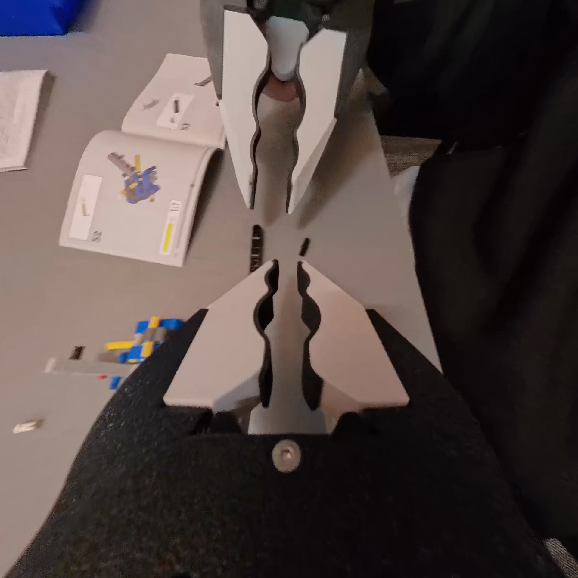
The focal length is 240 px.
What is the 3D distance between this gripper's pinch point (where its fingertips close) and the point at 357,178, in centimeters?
13.6

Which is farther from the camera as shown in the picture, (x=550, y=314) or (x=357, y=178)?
(x=357, y=178)

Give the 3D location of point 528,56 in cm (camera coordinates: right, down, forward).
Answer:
(21.0, -20.4, 21.3)

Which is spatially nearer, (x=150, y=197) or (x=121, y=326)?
(x=121, y=326)

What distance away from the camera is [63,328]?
177 mm

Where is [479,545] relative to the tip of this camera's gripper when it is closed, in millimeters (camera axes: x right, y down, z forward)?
(31, 56, -113)

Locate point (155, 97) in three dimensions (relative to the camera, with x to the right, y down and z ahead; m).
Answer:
(-0.141, -0.202, 0.256)

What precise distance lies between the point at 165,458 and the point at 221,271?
0.156 metres

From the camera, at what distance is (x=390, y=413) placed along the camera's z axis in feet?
0.203

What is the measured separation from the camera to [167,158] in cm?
20.8

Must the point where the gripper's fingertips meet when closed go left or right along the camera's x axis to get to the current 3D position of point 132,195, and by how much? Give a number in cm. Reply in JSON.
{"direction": "left", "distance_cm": 13.0}

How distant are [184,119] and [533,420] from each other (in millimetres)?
380

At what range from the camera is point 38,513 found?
140 millimetres

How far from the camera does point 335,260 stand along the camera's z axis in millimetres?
201

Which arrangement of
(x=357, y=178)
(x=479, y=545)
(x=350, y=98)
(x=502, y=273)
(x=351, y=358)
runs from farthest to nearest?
1. (x=350, y=98)
2. (x=357, y=178)
3. (x=502, y=273)
4. (x=351, y=358)
5. (x=479, y=545)

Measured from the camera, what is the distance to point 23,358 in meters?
0.169

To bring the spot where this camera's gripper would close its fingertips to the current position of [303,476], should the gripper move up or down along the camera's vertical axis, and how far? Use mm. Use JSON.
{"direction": "down", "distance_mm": 51}

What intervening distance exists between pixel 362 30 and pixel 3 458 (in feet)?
1.085

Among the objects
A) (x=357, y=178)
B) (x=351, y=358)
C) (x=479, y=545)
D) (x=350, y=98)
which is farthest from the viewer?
(x=350, y=98)

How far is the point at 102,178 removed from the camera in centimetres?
20.3

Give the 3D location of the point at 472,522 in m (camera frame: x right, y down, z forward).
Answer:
(0.032, 0.040, 0.042)

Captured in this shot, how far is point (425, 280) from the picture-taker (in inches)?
9.00

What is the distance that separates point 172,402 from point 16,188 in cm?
28.9

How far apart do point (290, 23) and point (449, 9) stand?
0.153 m

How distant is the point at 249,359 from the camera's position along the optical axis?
0.075 m

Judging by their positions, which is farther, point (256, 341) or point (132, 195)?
point (132, 195)

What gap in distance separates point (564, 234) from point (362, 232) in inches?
5.11
